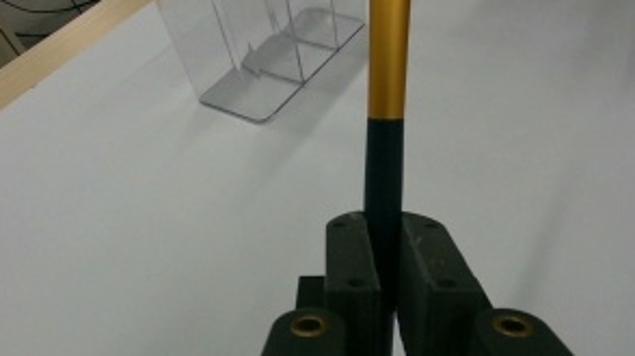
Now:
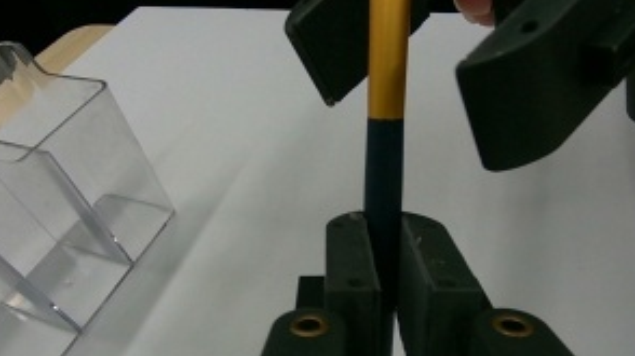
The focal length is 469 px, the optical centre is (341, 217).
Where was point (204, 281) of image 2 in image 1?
hidden
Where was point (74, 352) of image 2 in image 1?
[299, 96]
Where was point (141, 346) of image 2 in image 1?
[349, 97]
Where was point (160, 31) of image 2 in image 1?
out of view
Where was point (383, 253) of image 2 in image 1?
on the gripper
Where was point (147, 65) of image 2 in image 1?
out of view
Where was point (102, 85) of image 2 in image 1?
out of view
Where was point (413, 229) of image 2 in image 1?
on the gripper
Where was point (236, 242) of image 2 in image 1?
[417, 45]
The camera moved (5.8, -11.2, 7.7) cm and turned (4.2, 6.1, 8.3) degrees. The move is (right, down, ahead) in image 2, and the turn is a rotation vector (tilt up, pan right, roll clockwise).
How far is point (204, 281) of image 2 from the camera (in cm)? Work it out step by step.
Same point in image 1: hidden, so can't triangulate
Estimated depth: about 24.1 cm
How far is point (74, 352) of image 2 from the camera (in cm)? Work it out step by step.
Same point in image 1: (299, 96)
Lens distortion: small
With the camera's turn undone = (299, 96) rotated by (-4.2, -6.1, -8.3) degrees = (234, 141)
Disparity in y = 141 - 352 = -211 px
Pixels from centre = 141 - 217 = -76 px
Depth = (focal length * move down - pixels from centre * move ahead) / disparity = (469 * (-11.2) - (-76) * 7.7) / (-211) = (-5252.8 - (-585.2)) / (-211) = -4667.6 / (-211) = 22.1 cm
